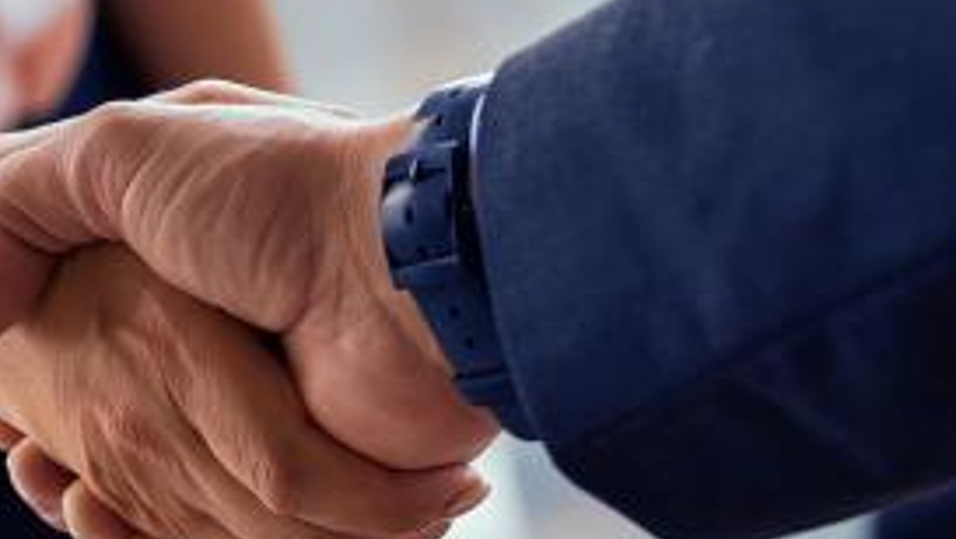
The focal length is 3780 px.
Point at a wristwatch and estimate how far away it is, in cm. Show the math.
Pixel: (446, 246)
Opposite edges: (425, 99), (513, 432)
Size in the image = sqrt((513 - 425)**2 + (432 - 99)**2) = 344 px
True size ~ 6.3 cm
Depth = focal length * true size / size in the image = 3780 * 6.3 / 344 = 69.2 cm
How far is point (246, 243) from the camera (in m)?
0.737
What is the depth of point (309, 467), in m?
0.739
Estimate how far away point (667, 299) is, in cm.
65.1
